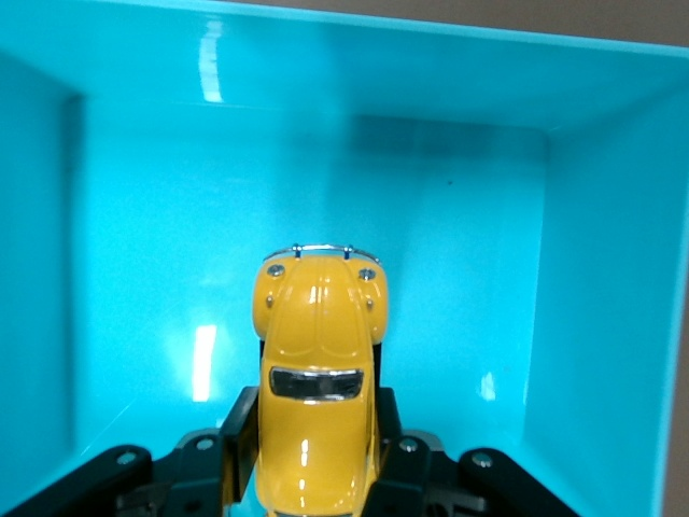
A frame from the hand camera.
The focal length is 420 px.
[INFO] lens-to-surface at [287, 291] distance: 14 cm.
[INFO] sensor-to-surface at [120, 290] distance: 25 cm.
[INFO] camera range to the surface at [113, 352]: 26 cm.
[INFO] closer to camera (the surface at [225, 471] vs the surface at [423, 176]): The surface at [225, 471].
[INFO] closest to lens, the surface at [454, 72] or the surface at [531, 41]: The surface at [531, 41].
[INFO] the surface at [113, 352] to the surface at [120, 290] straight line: 4 cm.
